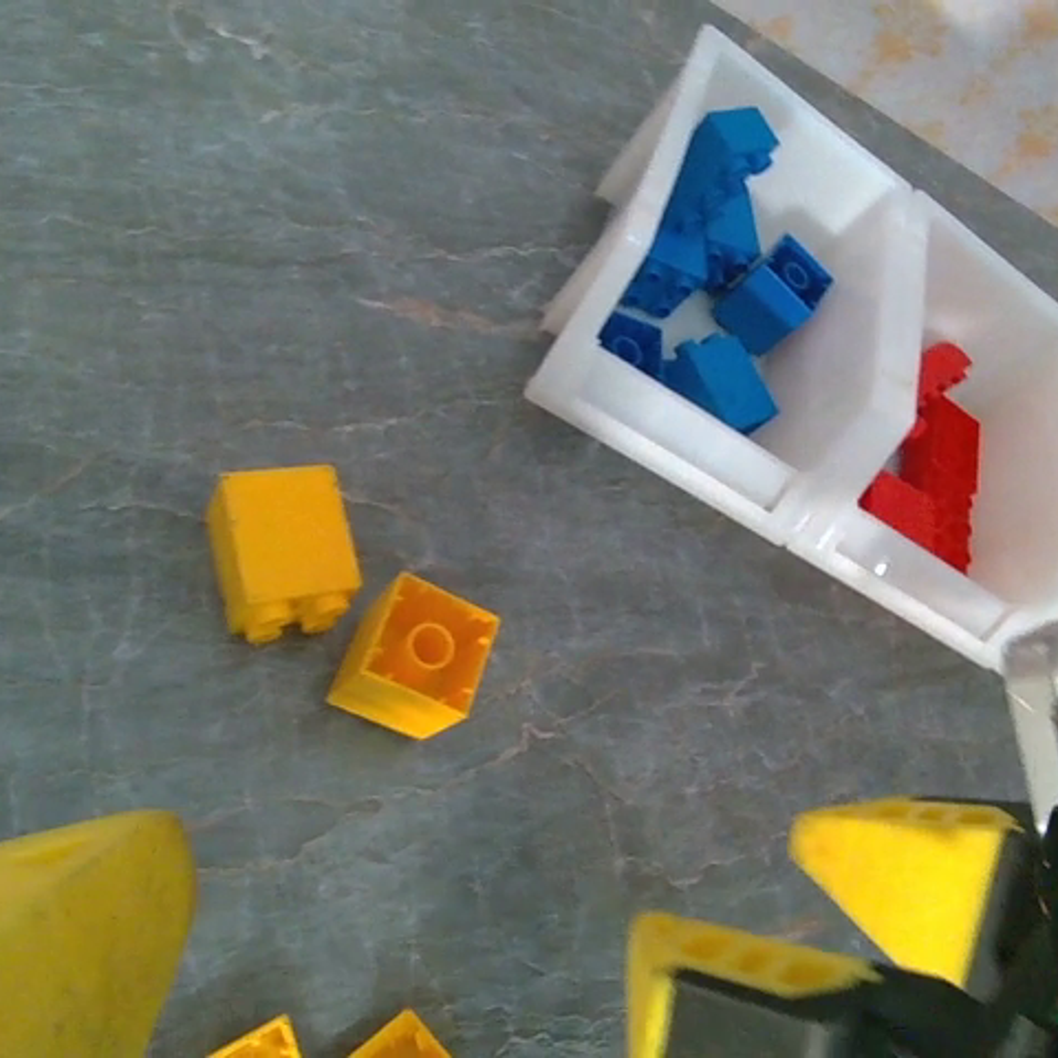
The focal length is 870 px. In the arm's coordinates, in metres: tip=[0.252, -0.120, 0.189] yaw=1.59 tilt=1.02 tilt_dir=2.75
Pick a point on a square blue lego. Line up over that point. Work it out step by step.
Square blue lego: at (710, 373)
Going straight down, the gripper lands at: (261, 907)
Offset right in the image: about 0.135 m
Offset up in the image: about 0.197 m
Image right, in the arm's axes = (cos(yaw), sin(yaw)) = (cos(1.59), sin(1.59)) = (-0.019, 1.000)
Image up, in the arm's axes = (-sin(yaw), cos(yaw)) = (-1.000, -0.019)
Move = offset right * image right + offset up * image up = 0.135 * (-0.019, 1.000) + 0.197 * (-1.000, -0.019) = (-0.200, 0.131) m
Target = tip + move = (0.252, -0.120) + (-0.200, 0.131) = (0.052, 0.011) m
Distance to move = sqrt((-0.200)^2 + 0.131^2) = 0.239 m
Lined up before the move (within 0.02 m)? 0.239 >= 0.02, so no
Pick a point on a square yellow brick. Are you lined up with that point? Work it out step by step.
Square yellow brick: at (281, 534)
Going straight down, the gripper lands at: (261, 907)
Offset right in the image: about -0.016 m, ignoring height (the point only appears right of the landing spot because of the viewpoint)
Offset up in the image: about 0.093 m
Image right, in the arm's axes = (cos(yaw), sin(yaw)) = (cos(1.59), sin(1.59)) = (-0.019, 1.000)
Image up, in the arm's axes = (-sin(yaw), cos(yaw)) = (-1.000, -0.019)
Move = offset right * image right + offset up * image up = -0.016 * (-0.019, 1.000) + 0.093 * (-1.000, -0.019) = (-0.093, -0.018) m
Target = tip + move = (0.252, -0.120) + (-0.093, -0.018) = (0.159, -0.138) m
Distance to move = sqrt((-0.093)^2 + (-0.018)^2) = 0.095 m
Lined up (within 0.02 m)? 0.095 >= 0.02, so no
